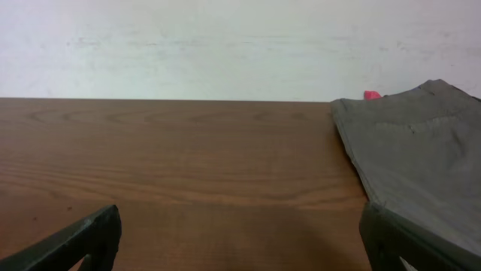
The along-axis distance from the fingertips to the cloth at <409, 132> works out to 315 millimetres.
The horizontal offset in the image from the tool tip to the cloth at <409, 132> is 296 millimetres to the right.
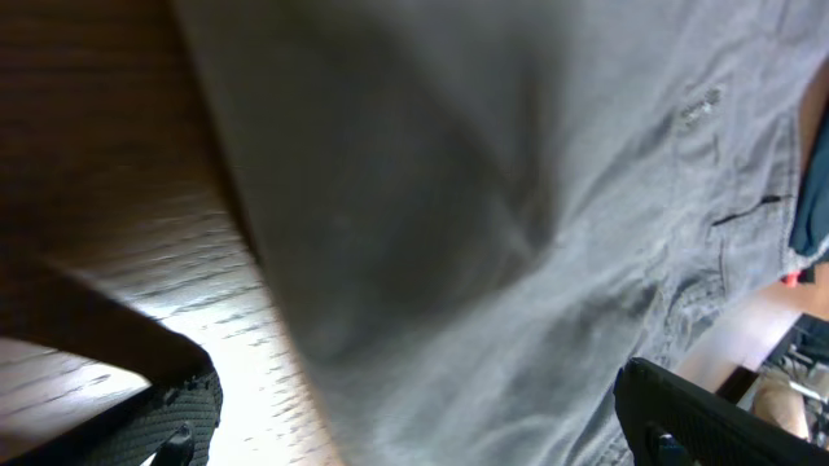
The along-axis distance from the fingertips to the grey fabric at <513, 161> works out to 61 millimetres.
The horizontal offset in the image from the tool tip to the grey fabric at <513, 161> is 31 millimetres to the right.
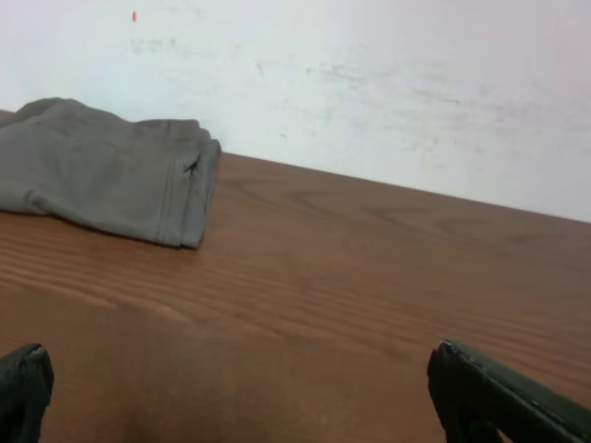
The along-axis distance from the fingertips to the grey fabric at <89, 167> works out to 343 millimetres.
The horizontal offset in the image from the tool tip to the grey fabric is 166 millimetres to the left.
